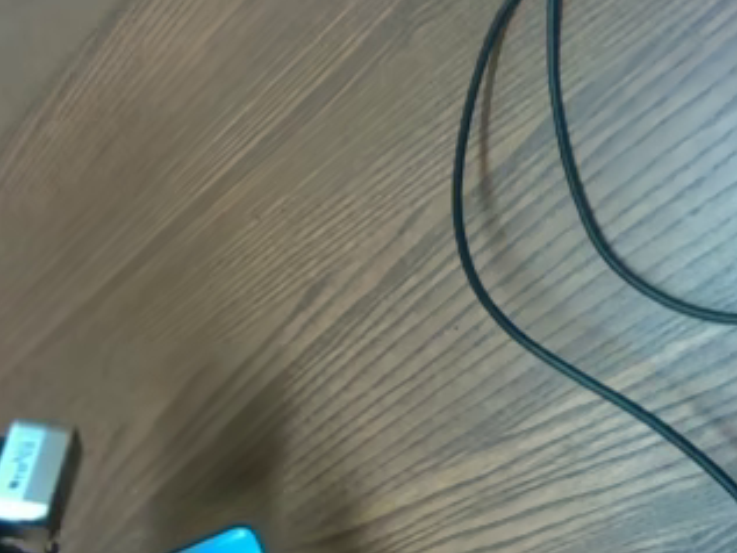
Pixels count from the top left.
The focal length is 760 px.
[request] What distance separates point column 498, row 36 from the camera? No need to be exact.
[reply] 14 in
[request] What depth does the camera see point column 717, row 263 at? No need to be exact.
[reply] 12 in
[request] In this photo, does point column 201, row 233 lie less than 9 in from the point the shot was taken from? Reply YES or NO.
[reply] NO
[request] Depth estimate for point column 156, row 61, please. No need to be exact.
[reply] 20 in
